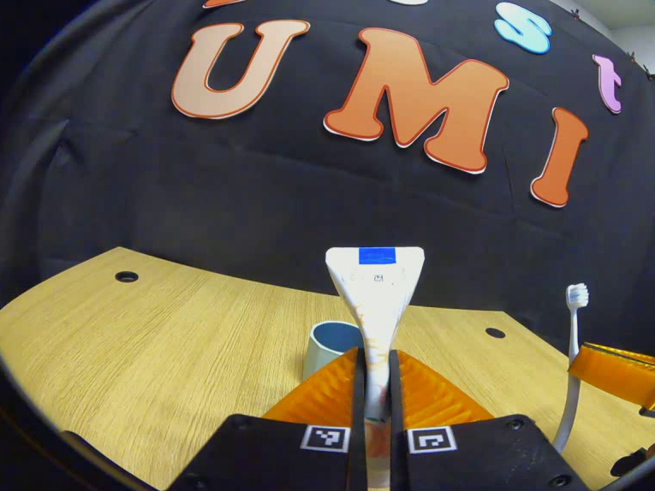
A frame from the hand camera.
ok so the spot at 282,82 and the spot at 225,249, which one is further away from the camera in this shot spot at 225,249
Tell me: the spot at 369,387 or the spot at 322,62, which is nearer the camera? spot at 369,387
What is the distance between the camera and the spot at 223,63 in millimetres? 484
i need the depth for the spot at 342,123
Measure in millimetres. 524
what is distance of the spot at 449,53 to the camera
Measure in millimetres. 454
